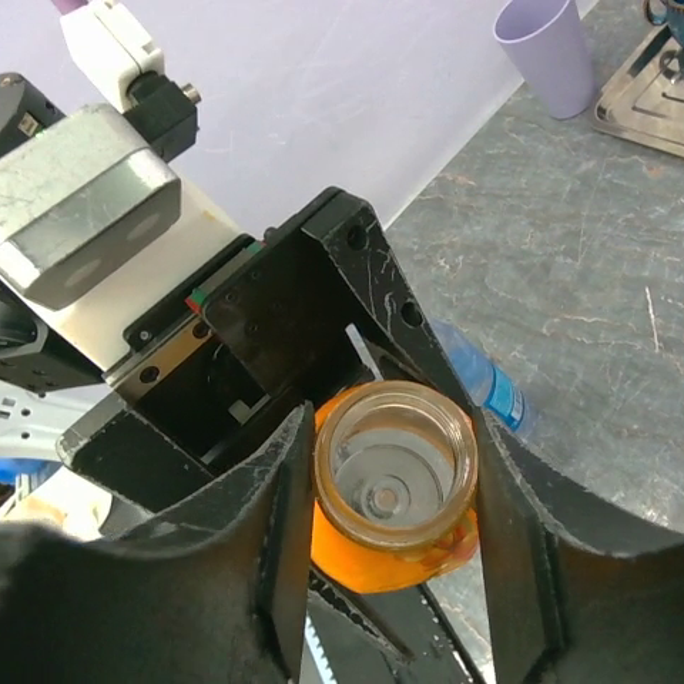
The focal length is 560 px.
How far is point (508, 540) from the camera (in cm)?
6.7
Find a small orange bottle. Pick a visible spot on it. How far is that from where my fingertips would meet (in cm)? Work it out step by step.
Where the fingertips would meet: at (399, 421), depth ≈ 14.9 cm
Small orange bottle: at (395, 449), depth ≈ 13.7 cm
Ahead = object depth − fingertip depth = 13.7 − 14.9 = -1.2 cm
Right of the fingertips ≈ -0.1 cm
Down from the fingertips ≈ 0.5 cm
Total distance = √(ahead² + right² + down²) = √((-1.2)² + (-0.1)² + 0.5²) = 1.3 cm
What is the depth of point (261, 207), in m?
0.731
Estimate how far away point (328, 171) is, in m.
0.749
